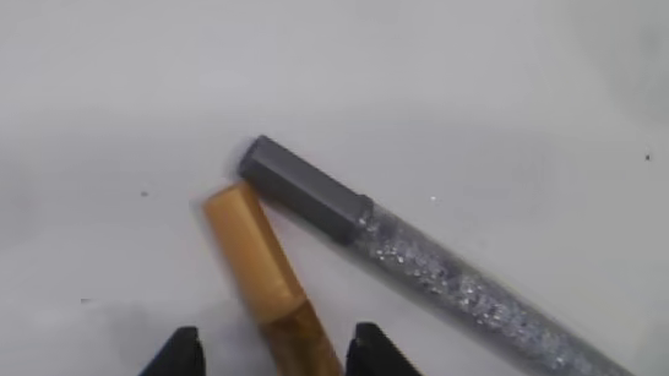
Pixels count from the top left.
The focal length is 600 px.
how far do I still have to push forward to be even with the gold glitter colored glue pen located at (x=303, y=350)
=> 1.8 cm
